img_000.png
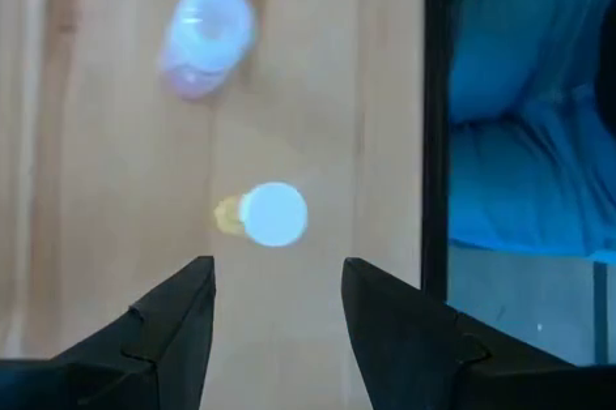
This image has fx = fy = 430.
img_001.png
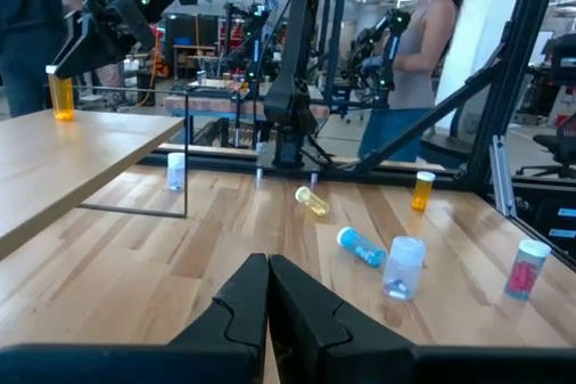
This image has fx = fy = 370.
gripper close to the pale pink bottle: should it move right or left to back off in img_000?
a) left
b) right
b

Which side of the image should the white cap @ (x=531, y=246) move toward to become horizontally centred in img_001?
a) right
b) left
b

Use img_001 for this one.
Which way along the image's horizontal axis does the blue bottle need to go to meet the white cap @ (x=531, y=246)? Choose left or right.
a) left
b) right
b

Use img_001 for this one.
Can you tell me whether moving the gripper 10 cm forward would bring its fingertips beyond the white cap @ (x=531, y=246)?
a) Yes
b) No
b

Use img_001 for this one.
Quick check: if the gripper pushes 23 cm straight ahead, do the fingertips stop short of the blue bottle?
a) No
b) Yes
b

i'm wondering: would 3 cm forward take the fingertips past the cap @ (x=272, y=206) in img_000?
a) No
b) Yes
a

